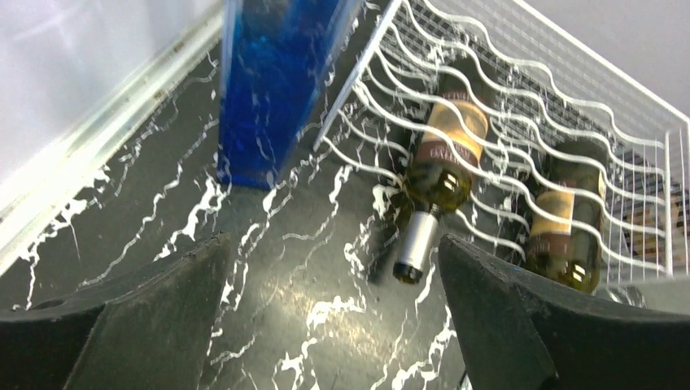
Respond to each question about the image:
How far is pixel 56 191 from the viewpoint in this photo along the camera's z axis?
0.309 m

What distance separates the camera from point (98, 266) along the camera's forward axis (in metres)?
0.300

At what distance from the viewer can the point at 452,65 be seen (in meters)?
0.430

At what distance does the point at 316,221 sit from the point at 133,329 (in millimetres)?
298

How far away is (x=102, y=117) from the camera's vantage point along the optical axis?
35.2 centimetres

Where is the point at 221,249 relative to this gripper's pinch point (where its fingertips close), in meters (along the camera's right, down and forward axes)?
(-0.044, 0.003, -0.009)

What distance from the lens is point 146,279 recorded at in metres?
0.092

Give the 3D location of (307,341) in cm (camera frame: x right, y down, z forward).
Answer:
(-2.9, 13.7, 33.6)

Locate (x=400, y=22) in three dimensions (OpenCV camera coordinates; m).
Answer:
(0.092, -0.261, 0.518)

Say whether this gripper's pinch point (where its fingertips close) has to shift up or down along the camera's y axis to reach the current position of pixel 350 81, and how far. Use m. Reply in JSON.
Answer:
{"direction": "up", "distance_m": 0.115}

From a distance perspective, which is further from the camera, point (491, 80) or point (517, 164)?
point (517, 164)

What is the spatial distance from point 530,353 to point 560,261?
371 millimetres

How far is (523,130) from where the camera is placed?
1.724ft

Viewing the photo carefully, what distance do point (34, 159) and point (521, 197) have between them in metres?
0.556

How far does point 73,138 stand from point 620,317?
419 mm

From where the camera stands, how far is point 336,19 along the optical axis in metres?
0.175

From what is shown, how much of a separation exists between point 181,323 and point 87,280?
254 millimetres

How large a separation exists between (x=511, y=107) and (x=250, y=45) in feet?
1.533

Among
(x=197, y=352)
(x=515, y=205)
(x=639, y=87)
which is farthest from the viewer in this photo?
(x=515, y=205)

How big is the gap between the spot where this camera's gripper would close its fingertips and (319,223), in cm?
22.9

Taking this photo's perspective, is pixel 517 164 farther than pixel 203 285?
Yes

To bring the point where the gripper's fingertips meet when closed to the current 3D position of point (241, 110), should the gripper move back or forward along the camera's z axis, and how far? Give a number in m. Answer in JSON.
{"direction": "forward", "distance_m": 0.093}

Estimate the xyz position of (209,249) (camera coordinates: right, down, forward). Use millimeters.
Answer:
(-47, 19, 127)

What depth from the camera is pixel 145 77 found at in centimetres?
38.1

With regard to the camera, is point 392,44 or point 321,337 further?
point 392,44

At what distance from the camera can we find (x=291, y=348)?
32.9 cm

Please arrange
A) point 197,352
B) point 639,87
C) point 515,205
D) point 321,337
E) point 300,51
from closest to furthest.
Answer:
point 197,352 → point 300,51 → point 321,337 → point 639,87 → point 515,205
